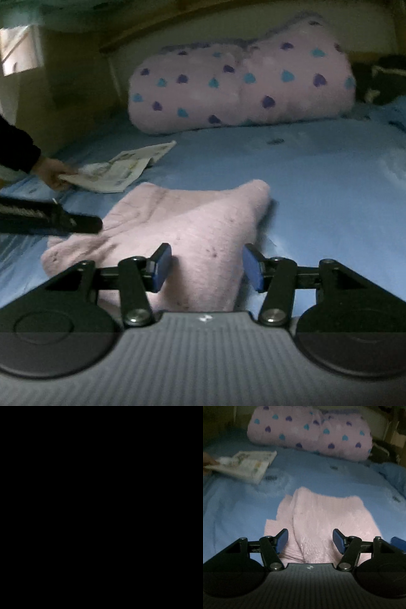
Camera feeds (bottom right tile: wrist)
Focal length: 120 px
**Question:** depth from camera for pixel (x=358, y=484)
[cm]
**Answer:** 50.2 centimeters

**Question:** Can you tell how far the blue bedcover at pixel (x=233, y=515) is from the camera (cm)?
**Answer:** 27.0 centimeters

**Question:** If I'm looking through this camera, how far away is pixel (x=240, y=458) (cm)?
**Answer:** 52.9 centimeters

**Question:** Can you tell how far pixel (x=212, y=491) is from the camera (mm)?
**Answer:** 316 millimeters

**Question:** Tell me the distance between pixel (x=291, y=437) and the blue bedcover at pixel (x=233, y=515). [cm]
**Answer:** 59.5 centimeters

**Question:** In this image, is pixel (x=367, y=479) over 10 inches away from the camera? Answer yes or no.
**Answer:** yes

